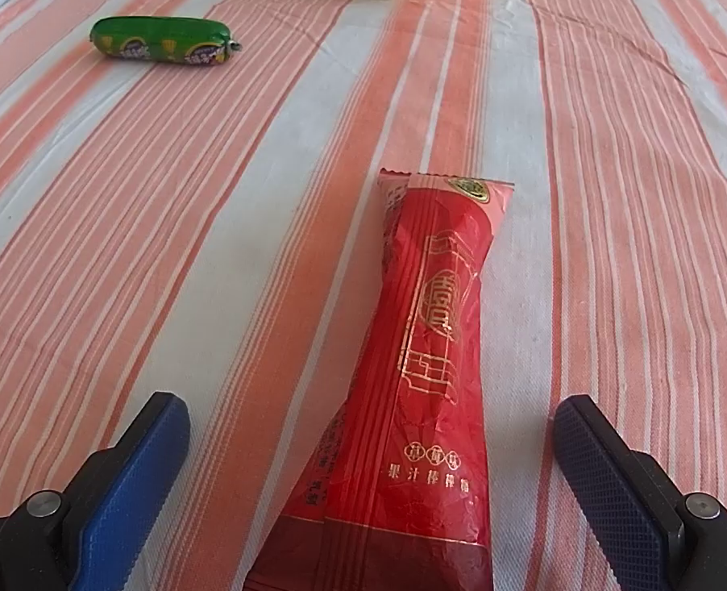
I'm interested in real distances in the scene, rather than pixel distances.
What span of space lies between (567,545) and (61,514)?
105 millimetres

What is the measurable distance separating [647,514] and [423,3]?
273mm

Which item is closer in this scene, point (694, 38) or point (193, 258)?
point (193, 258)

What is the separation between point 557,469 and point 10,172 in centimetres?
23.8

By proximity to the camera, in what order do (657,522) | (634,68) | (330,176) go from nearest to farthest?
(657,522), (330,176), (634,68)

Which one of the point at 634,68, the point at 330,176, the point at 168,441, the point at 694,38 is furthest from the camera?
the point at 694,38

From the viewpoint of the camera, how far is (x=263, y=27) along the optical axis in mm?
236

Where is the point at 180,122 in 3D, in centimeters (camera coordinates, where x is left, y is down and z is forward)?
(7.7, -7.1, 18.9)

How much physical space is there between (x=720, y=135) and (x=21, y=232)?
1.015 ft

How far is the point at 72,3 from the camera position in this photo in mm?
296

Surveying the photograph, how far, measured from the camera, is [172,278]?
0.471ft

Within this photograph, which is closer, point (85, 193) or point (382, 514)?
point (382, 514)

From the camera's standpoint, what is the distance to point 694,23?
26.0 cm

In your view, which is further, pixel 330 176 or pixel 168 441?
pixel 330 176

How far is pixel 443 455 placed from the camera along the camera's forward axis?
8.1 centimetres

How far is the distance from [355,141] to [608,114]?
0.113 m

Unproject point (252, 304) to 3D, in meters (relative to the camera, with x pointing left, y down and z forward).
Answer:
(0.031, 0.003, 0.138)

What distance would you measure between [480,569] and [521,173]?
136 mm

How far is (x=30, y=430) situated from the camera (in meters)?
0.115

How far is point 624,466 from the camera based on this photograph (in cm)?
7.9

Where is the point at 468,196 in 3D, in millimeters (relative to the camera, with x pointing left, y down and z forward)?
(-27, -25, 121)

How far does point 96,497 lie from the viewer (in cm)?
7.1

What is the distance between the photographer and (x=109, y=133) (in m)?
0.189
